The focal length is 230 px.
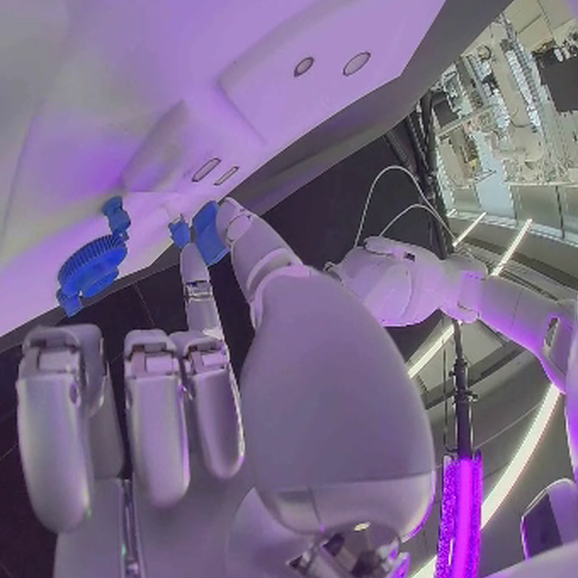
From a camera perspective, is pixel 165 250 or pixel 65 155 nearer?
pixel 65 155

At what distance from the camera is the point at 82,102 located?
4.5 centimetres

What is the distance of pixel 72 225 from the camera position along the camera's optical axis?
0.297ft

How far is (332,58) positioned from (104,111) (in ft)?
0.396

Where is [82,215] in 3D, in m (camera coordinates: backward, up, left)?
(-0.092, 0.036, 0.114)

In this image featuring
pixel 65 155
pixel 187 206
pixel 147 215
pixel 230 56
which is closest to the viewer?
pixel 65 155

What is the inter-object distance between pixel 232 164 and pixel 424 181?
2.110ft

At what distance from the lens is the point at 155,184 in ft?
0.384

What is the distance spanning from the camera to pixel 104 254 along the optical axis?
13.1 centimetres

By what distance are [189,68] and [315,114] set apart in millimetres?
146

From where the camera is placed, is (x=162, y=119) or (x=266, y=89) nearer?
(x=162, y=119)

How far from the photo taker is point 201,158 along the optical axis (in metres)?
0.132

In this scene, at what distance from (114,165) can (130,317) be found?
853mm

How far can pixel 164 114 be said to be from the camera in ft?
0.273

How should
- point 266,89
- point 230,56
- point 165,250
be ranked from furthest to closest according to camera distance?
point 165,250 → point 266,89 → point 230,56

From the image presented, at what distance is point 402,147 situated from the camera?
594 mm

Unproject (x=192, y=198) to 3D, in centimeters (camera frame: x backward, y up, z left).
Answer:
(-19.2, 6.8, 8.6)

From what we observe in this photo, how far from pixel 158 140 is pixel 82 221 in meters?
0.064

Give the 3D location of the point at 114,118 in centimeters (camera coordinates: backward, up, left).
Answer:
(-6.3, 5.5, 6.4)

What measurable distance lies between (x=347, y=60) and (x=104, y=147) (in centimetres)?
14.3

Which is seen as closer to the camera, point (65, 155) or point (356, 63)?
point (65, 155)

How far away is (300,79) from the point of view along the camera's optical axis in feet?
0.377

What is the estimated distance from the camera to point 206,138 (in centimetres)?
11.7
